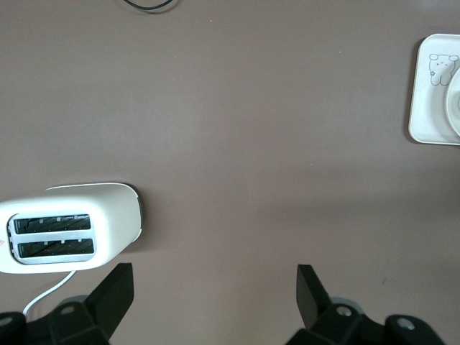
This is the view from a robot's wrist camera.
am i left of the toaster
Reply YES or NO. NO
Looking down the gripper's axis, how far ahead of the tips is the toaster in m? 0.296
